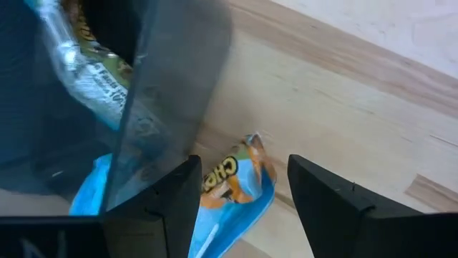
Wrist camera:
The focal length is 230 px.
- Quick one: depth of the blue-and-orange bar at pixel [232, 188]? Round it.
- approximately 4 inches
